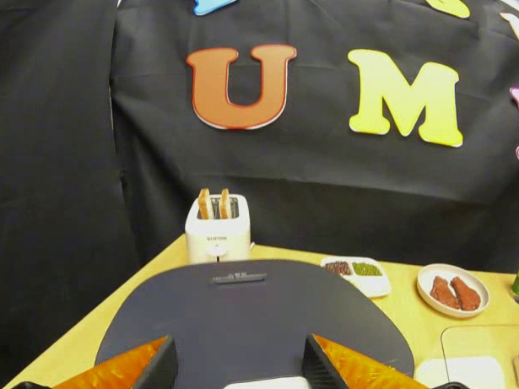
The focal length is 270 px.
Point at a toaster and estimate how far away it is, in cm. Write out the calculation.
Pixel: (218, 229)
Opposite edges: (184, 230), (250, 225)
Size in pixels = √((250 - 184)² + (230 - 225)²) = 66 px
Actual size ≈ 12.0 cm
Depth = focal length × actual size / size in pixels = 270 × 12.0 / 66 = 49.1 cm
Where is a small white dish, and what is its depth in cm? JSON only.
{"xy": [359, 272], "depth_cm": 58.5}
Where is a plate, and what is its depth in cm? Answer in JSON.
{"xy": [453, 290], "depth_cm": 48.9}
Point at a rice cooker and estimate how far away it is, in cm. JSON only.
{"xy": [253, 332], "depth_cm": 17.0}
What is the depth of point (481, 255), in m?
0.662
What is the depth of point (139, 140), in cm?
76.1
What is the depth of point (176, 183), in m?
0.805
